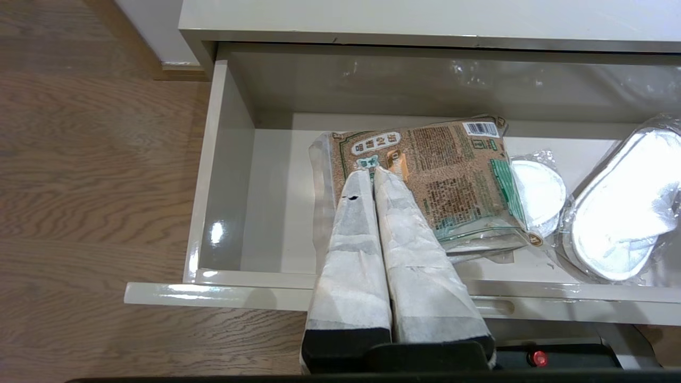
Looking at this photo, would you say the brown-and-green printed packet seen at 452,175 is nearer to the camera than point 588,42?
no
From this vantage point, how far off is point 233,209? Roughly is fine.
48 cm
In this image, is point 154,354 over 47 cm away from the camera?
yes
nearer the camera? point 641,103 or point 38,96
point 641,103
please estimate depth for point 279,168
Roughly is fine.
56 cm
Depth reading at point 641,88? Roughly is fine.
46 cm
